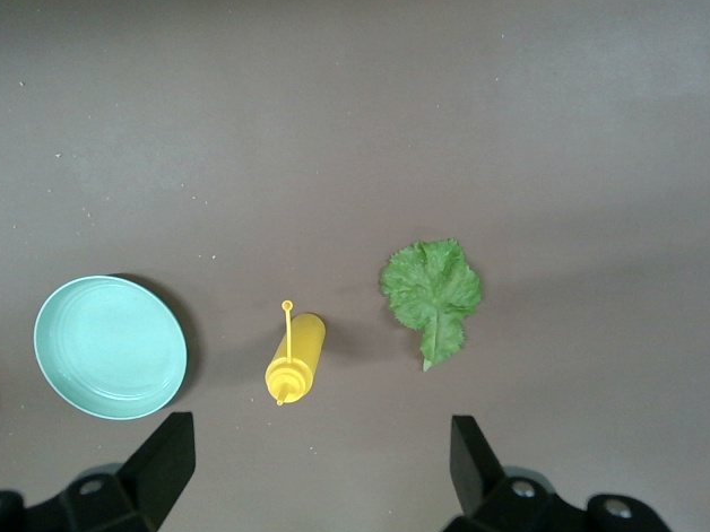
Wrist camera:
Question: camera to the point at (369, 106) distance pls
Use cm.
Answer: 50.8 cm

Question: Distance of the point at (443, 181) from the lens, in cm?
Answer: 52.3 cm

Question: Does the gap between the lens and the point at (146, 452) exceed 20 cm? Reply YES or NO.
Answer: NO

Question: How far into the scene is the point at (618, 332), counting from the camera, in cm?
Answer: 55.6 cm

